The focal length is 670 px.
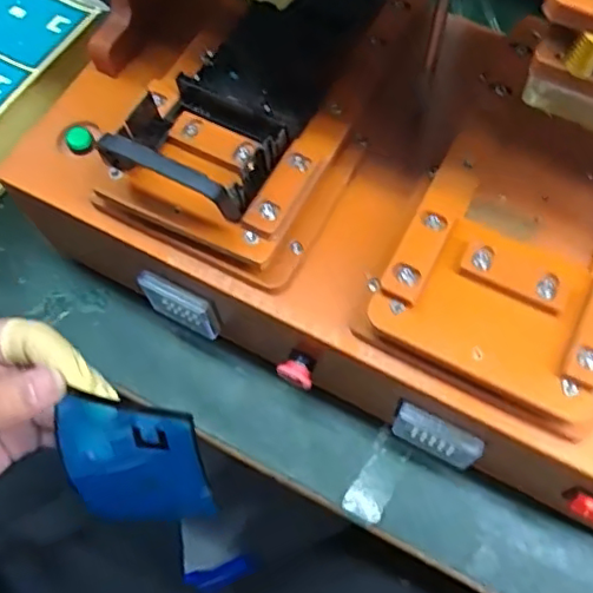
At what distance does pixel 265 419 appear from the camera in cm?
48.2

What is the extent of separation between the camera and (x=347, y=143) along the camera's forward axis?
409 mm

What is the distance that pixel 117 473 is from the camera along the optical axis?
37.7 centimetres

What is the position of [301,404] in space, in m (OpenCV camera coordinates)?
(0.004, 0.077, 0.492)

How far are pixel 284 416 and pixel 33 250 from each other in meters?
0.244

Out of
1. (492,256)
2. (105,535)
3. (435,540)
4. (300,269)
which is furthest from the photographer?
(105,535)

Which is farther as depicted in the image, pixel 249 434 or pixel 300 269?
pixel 249 434

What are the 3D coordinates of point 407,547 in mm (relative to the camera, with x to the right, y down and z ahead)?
(73, 164, 456)

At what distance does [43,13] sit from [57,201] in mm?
245

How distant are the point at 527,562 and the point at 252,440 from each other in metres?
0.196

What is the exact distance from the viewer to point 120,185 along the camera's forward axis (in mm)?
390

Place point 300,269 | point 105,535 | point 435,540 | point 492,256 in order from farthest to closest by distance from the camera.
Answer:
point 105,535 > point 435,540 > point 300,269 > point 492,256

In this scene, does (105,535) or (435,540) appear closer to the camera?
(435,540)

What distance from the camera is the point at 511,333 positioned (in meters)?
0.345

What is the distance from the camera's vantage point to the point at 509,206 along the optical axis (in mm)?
376

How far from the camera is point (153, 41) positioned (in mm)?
462

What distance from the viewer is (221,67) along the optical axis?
40.9 cm

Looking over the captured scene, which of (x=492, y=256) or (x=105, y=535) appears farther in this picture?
(x=105, y=535)

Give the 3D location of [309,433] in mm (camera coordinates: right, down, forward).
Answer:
(9, 95, 480)

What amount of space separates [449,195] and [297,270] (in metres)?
0.097

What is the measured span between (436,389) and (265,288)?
0.361 ft

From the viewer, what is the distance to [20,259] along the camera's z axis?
1.782 ft

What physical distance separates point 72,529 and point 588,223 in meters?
0.415
